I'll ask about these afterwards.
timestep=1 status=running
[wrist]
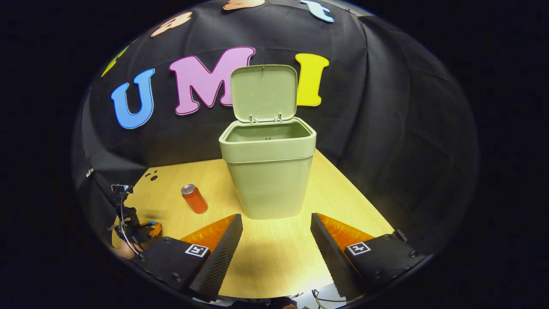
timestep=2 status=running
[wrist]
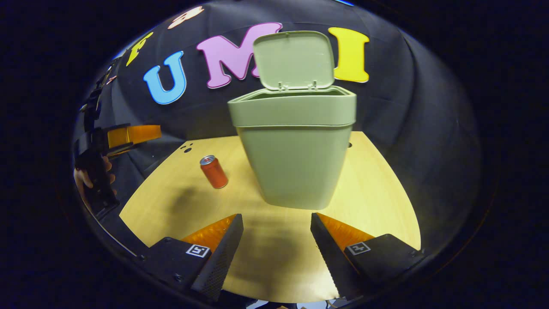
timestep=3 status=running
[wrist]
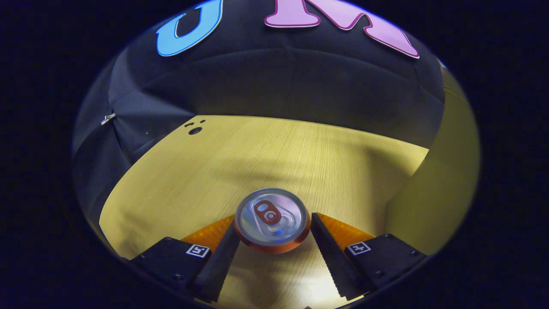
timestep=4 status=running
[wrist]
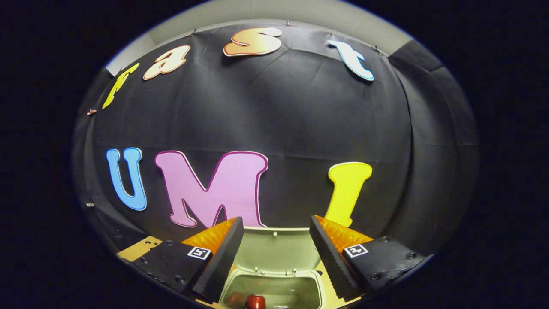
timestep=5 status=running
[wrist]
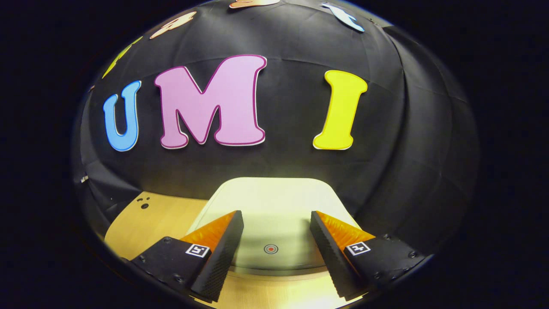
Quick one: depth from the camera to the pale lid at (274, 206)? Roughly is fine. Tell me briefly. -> Maybe 20 centimeters.
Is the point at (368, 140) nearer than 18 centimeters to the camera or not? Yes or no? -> No.
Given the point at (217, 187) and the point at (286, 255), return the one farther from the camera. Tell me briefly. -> The point at (217, 187).
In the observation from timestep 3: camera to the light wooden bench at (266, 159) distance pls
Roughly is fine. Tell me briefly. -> Around 30 centimeters.
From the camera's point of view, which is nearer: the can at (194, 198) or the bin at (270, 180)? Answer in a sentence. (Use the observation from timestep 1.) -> The bin is nearer.
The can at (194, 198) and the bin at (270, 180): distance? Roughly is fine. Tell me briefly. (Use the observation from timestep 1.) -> About 26 centimeters apart.
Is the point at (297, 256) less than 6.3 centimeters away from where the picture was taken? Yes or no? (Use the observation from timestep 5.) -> No.
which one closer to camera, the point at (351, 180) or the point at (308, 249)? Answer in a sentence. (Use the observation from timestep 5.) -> That would be the point at (308, 249).
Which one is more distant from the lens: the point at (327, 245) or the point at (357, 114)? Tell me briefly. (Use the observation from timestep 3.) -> Probably the point at (357, 114).
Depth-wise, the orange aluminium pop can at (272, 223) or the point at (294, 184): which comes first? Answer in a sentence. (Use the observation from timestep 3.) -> The orange aluminium pop can at (272, 223) sits closer.
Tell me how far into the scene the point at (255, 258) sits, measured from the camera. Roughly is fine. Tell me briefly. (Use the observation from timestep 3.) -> 14 centimeters from the camera.
